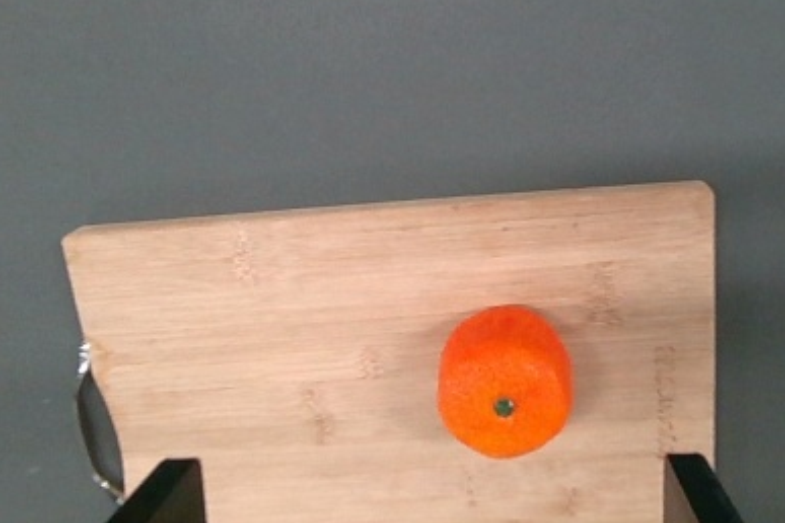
Would the bamboo cutting board at column 266, row 343 be right of centre in a horizontally flipped copy of this image?
Answer: yes
If a camera held a short fixed distance away must tile images to capture a whole object, which of the orange at column 506, row 361 or the bamboo cutting board at column 266, row 343 would need fewer tiles?
Answer: the orange
